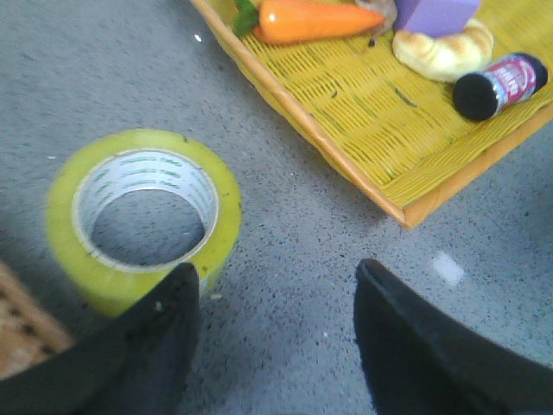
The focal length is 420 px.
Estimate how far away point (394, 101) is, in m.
0.415
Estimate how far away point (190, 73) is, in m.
0.378
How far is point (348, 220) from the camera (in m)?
0.344
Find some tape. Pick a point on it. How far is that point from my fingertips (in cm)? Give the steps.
Where the fingertips would meet: at (275, 311), depth ≈ 11.6 cm
Tape: at (229, 208), depth ≈ 27.2 cm
Forward = object depth − fingertip depth = 27.2 − 11.6 = 15.6 cm
Right of the fingertips ≈ -3.0 cm
Down from the fingertips ≈ -2.1 cm
Total distance = √(forward² + right² + down²) = √(15.6² + (-3.0)² + (-2.1)²) = 16.0 cm
